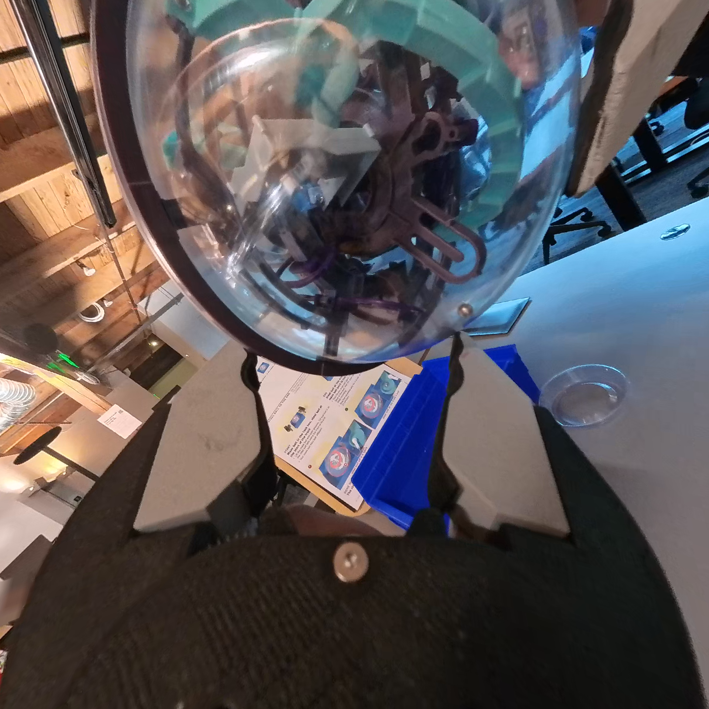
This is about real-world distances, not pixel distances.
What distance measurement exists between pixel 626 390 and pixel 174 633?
512 mm

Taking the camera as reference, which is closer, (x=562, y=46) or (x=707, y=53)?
(x=562, y=46)

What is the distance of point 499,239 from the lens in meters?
0.098

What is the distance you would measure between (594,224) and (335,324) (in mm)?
2461

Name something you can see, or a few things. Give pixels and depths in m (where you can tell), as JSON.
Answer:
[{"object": "clear plastic cup", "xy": [583, 395]}, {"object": "small steel ball", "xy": [465, 309], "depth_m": 0.110}, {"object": "printed instruction sheet", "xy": [326, 422], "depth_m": 0.598}, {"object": "blue bin", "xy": [414, 441], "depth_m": 0.580}, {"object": "white table", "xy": [613, 307], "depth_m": 0.499}, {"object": "maze ball", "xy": [326, 173], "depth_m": 0.081}]

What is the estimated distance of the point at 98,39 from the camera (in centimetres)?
7.2

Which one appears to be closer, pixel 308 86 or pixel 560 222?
pixel 308 86

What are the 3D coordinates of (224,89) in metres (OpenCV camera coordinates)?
(-0.032, -0.066, 0.074)

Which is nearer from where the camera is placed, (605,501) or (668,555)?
(605,501)

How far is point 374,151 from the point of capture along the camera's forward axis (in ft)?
0.263

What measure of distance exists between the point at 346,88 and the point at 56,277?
17.967 ft

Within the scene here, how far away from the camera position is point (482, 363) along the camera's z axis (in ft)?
0.340

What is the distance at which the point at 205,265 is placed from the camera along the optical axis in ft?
0.285

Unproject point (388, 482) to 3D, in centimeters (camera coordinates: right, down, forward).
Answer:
(6.1, 23.3, 53.9)

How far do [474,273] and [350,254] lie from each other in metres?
0.044

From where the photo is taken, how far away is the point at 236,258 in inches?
3.46

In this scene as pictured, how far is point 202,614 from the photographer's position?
4.4 cm

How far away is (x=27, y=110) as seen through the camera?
2.233 meters
